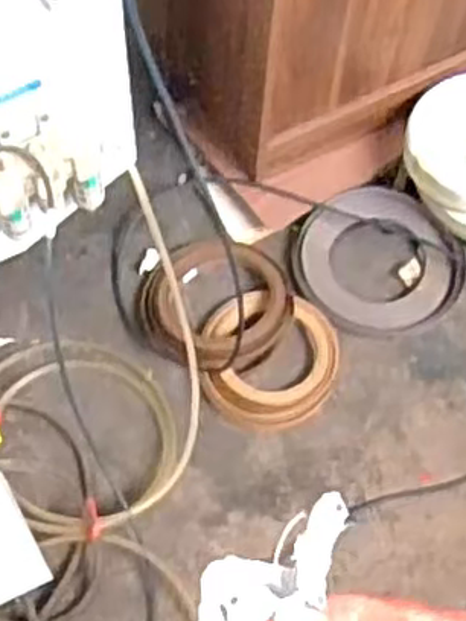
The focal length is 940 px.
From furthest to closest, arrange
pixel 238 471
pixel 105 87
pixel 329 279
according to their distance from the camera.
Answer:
pixel 329 279
pixel 238 471
pixel 105 87

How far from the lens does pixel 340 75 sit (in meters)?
1.742

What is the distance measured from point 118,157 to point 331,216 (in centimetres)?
49.3

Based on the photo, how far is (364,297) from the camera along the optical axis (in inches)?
70.62

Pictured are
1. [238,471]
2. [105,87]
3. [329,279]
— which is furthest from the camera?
[329,279]

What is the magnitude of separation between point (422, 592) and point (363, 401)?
0.351 m

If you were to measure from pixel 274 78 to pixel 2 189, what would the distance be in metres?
0.494

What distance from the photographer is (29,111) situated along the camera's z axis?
55.62 inches

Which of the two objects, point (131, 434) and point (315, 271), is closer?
point (131, 434)

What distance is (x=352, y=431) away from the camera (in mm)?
1600

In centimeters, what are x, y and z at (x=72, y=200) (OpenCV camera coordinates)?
(-25.6, -17.1, 154.0)

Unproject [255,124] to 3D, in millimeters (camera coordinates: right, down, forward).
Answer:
(37, -313, 1694)

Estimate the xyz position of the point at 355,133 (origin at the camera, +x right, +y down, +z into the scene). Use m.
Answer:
(0.234, -0.332, 1.895)

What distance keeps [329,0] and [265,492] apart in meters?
0.785

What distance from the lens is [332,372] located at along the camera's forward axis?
5.481 ft

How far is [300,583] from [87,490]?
51.49 inches

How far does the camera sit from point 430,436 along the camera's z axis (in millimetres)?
1636

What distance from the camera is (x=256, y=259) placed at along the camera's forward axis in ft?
5.697

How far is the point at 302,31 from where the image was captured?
5.157ft

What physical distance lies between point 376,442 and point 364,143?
2.077 feet

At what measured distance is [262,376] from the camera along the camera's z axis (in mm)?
1655

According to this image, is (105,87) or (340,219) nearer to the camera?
(105,87)

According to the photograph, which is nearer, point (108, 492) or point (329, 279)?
point (108, 492)
